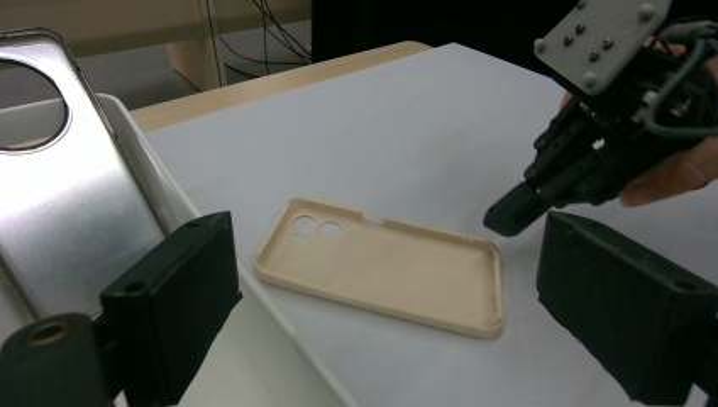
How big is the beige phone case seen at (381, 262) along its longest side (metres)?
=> about 0.170 m
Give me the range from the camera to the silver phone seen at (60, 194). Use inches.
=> about 8.5 in
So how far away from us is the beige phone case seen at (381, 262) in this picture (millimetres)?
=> about 266 mm
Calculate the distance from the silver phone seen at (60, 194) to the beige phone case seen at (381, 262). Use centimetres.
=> about 20.6 cm
